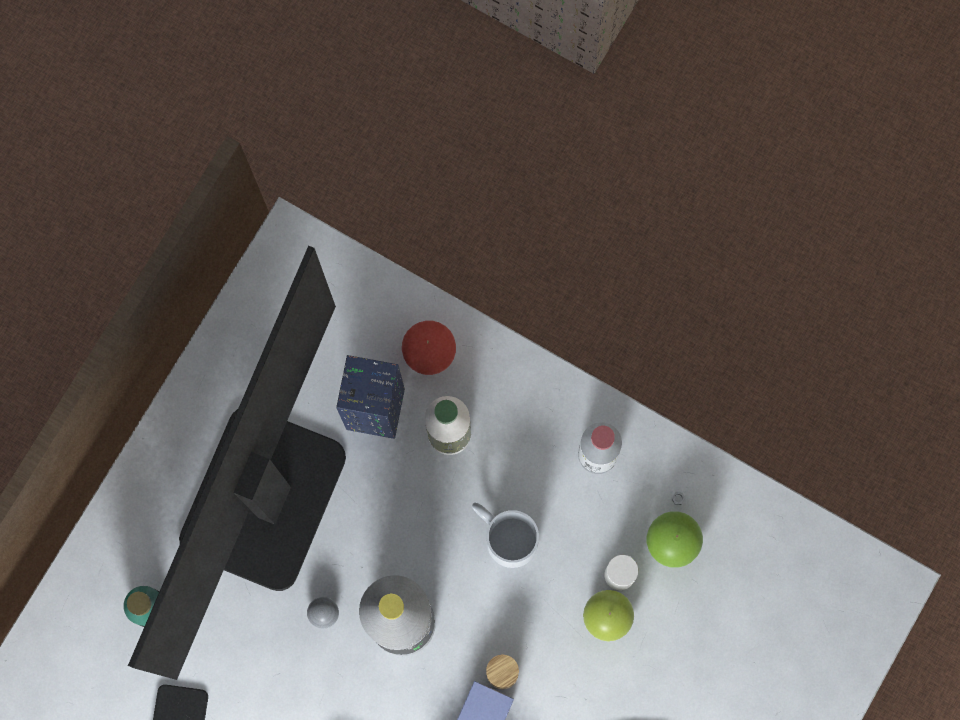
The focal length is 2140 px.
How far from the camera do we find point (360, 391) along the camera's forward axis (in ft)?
9.017

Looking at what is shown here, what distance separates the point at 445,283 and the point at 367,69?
411 millimetres

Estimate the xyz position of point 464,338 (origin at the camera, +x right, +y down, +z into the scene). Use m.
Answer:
(-0.021, -0.030, 2.949)

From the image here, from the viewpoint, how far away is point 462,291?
3.686m

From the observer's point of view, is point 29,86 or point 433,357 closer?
point 433,357

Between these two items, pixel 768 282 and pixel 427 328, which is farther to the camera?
pixel 768 282

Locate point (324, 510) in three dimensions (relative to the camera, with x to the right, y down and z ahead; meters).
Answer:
(-0.211, 0.204, 2.898)

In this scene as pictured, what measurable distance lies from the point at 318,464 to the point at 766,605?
635mm

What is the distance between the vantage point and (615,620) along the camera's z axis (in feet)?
9.231

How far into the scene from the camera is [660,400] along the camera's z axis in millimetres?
3646

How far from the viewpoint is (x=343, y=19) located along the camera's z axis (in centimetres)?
378.1

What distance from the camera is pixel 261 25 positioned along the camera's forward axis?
3.780 meters

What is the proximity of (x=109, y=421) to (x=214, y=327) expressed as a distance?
204mm

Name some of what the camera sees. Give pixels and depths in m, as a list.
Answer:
- monitor (248, 490): 2.631 m
- box (370, 396): 2.747 m

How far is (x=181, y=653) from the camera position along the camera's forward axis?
272.2 centimetres

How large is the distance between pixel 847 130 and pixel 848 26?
7.51 inches

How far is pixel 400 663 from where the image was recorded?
9.406 ft

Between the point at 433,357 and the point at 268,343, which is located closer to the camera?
the point at 268,343
